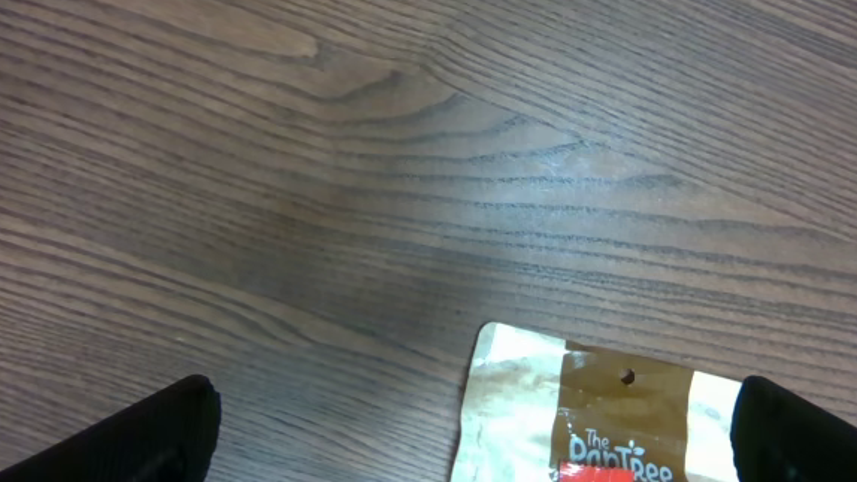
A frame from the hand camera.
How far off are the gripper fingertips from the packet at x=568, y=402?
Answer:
167mm
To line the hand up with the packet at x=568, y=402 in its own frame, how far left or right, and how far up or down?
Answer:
right 50mm, down 113mm
